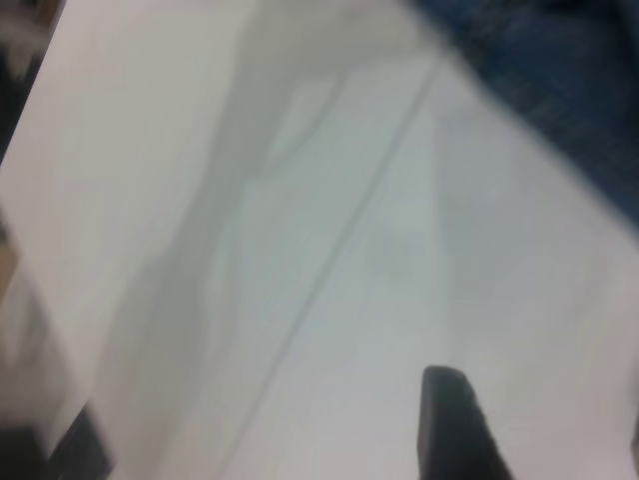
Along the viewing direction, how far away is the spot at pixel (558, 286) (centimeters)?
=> Approximately 25.4cm.
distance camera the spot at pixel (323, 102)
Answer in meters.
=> Approximately 0.353m.
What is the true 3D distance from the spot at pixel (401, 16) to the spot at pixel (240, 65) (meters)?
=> Approximately 0.129m.
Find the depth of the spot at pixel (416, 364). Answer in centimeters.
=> Approximately 29.4cm.
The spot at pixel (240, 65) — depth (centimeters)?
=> Approximately 40.8cm.
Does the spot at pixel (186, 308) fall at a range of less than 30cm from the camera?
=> No.
